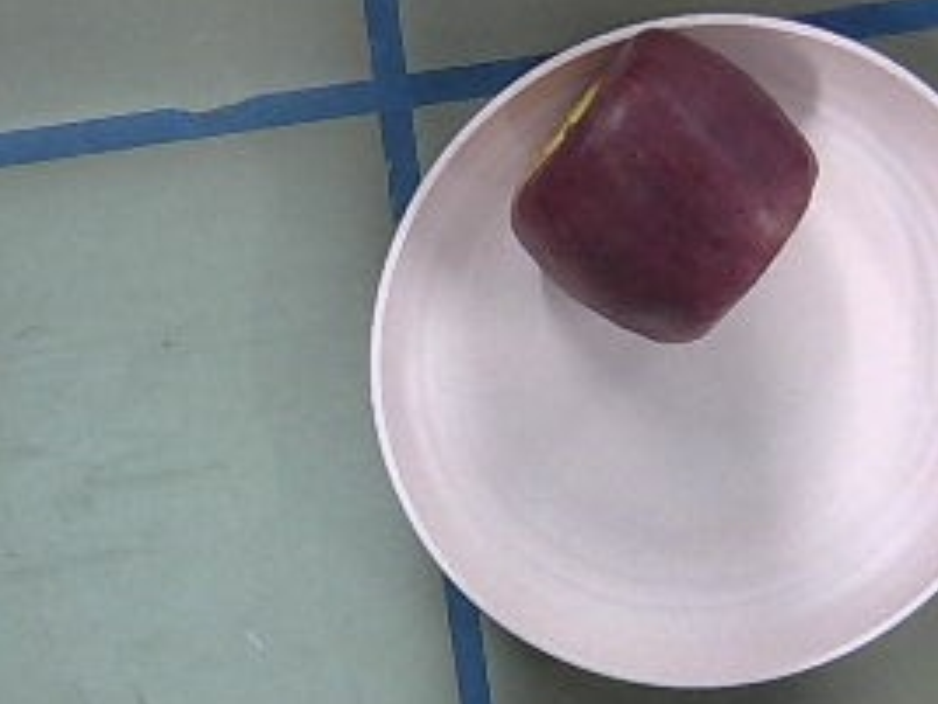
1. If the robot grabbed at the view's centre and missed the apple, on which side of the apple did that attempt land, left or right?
left
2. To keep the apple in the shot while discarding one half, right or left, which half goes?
left
